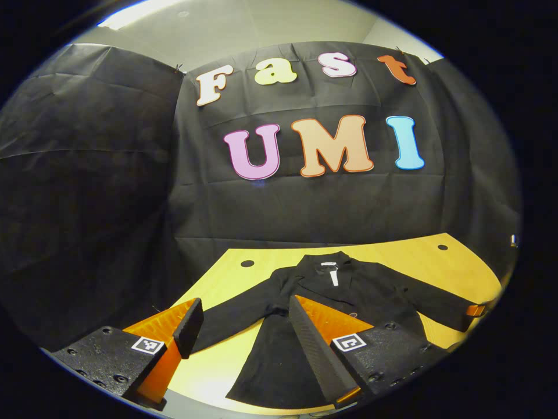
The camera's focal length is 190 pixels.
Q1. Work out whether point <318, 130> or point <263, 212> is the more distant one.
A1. point <263, 212>

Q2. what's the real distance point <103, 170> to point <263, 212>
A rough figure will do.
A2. 75 centimetres

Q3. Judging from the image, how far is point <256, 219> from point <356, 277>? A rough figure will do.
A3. 59 centimetres

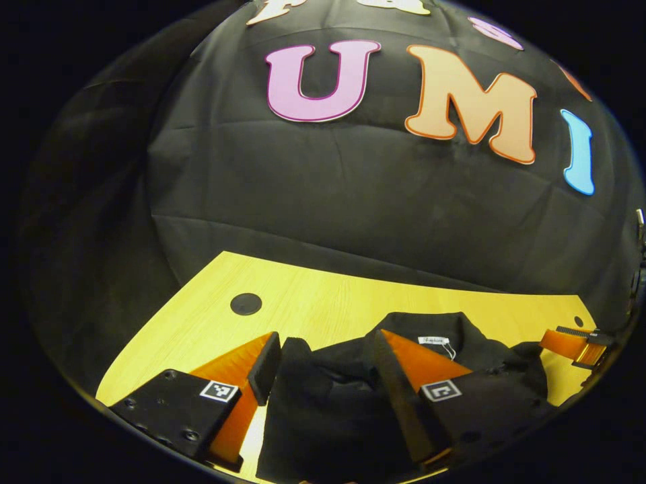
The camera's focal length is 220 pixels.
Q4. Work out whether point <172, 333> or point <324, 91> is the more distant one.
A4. point <324, 91>

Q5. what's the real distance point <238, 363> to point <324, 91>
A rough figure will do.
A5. 54 centimetres

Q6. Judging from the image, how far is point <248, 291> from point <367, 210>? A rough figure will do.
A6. 31 centimetres

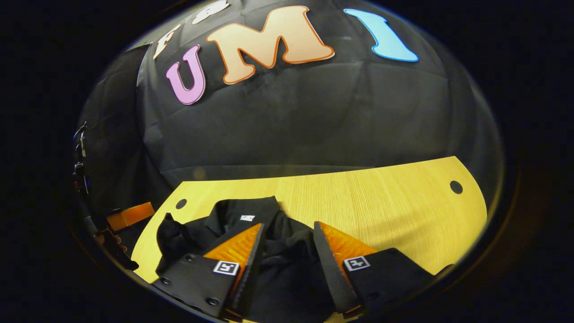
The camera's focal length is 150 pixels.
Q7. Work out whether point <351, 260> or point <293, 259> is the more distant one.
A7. point <293, 259>

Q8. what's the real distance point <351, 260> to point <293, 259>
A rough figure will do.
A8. 14 centimetres

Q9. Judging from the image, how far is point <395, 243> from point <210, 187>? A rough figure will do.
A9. 50 centimetres

